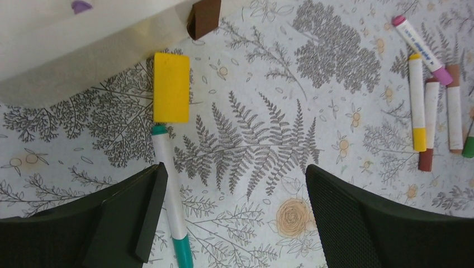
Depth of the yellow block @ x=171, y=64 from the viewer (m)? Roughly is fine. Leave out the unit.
0.17
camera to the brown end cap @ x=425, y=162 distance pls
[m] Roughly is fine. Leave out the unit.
0.31
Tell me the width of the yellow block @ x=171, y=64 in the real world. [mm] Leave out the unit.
24
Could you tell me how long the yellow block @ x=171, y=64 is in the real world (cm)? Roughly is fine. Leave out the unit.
5
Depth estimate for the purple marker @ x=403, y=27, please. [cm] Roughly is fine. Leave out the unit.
29
